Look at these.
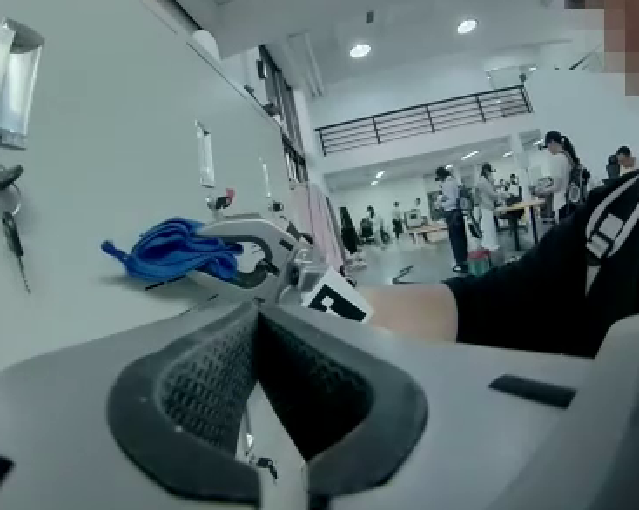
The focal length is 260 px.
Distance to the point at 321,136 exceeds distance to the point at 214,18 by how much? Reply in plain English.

Looks like 5012mm.

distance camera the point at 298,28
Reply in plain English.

The point at 298,28 sits about 1130mm away.

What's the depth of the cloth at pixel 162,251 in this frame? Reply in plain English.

225mm or so.

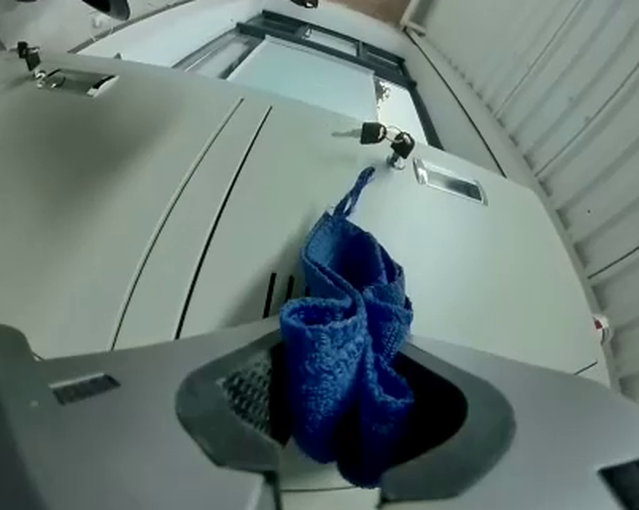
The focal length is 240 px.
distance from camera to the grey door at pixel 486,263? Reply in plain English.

197mm.

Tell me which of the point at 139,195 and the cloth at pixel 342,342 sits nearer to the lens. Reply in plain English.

The cloth at pixel 342,342 is closest.

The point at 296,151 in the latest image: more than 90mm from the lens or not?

yes

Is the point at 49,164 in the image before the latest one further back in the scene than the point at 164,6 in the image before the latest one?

no

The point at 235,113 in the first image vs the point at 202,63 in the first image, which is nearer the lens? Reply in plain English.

The point at 202,63 in the first image is nearer the lens.

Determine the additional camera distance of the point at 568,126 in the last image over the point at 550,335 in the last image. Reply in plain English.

Depth difference is 646mm.

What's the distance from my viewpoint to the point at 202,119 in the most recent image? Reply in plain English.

That's 187mm.

